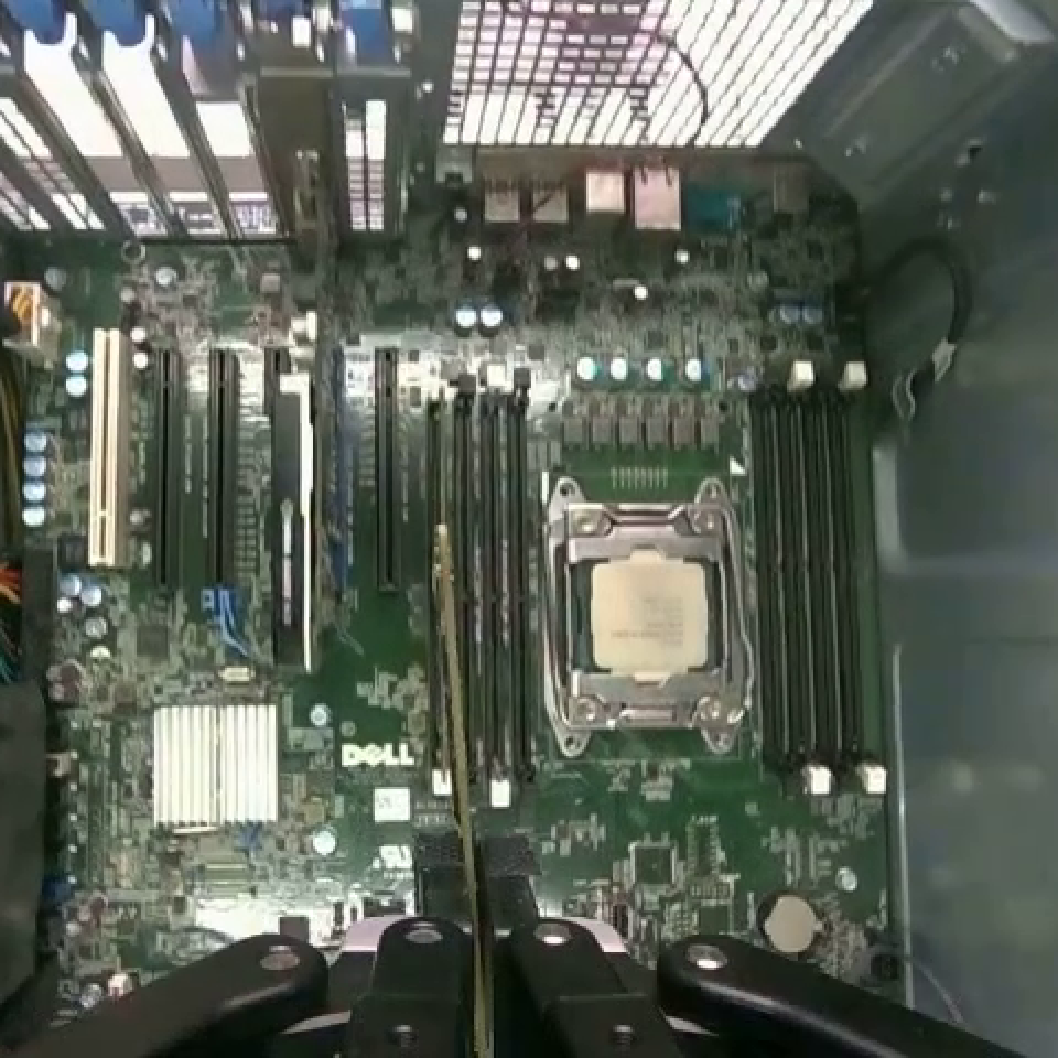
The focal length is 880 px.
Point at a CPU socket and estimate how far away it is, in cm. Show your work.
Pixel: (642, 585)
Edge pixels: (644, 503), (649, 728)
Size in the image = sqrt((649 - 644)^2 + (728 - 503)^2) = 225 px
Physical size: about 8.3 cm
Depth = focal length * physical size / size in the image = 880 * 8.3 / 225 = 32.5 cm
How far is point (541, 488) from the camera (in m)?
0.329
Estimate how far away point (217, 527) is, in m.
0.320
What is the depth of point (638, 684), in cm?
32.0
